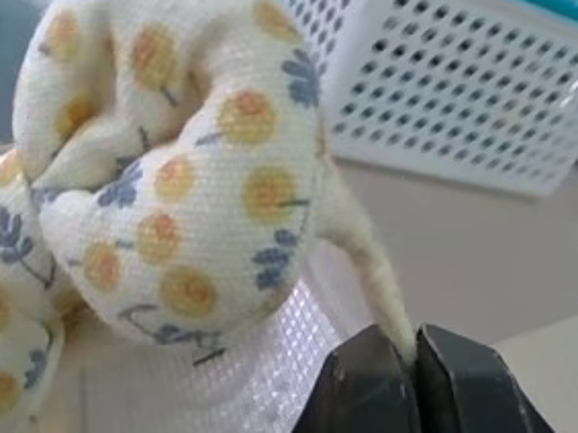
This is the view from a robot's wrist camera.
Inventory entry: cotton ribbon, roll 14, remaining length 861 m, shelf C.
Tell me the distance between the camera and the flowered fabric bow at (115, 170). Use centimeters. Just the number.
8.0
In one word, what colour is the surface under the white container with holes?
Grey
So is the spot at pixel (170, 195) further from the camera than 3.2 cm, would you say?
Yep
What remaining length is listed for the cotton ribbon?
861 m
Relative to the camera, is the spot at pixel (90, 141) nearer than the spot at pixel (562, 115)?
Yep
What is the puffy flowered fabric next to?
It is next to a white plastic basket with holes.
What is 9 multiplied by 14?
126
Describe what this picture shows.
A dark gripper is by a puffy white fabric item with yellow flowers and blue leaves, with a white container full of holes behind it.
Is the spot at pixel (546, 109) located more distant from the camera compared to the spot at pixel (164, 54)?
Yep
